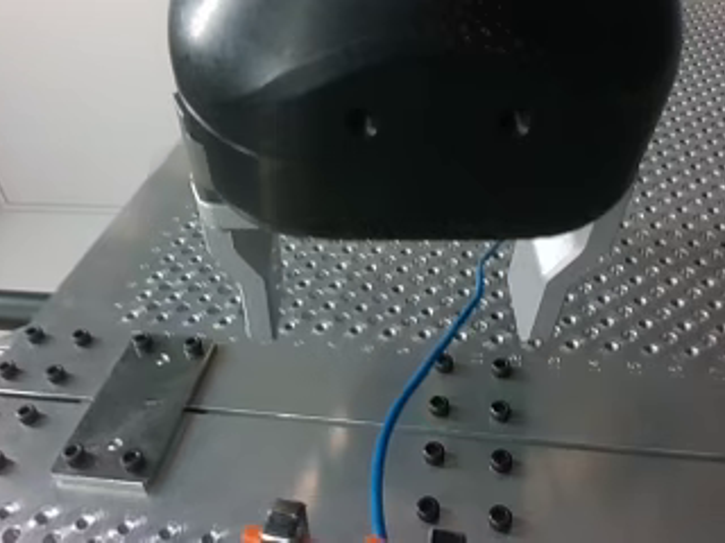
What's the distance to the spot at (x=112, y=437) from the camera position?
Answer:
33.7 centimeters
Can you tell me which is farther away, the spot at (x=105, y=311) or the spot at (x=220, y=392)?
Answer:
The spot at (x=105, y=311)
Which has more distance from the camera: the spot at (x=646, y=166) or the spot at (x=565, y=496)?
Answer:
The spot at (x=646, y=166)
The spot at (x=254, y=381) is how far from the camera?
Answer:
36.9 centimeters
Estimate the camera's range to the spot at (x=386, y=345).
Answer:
38.5 centimeters
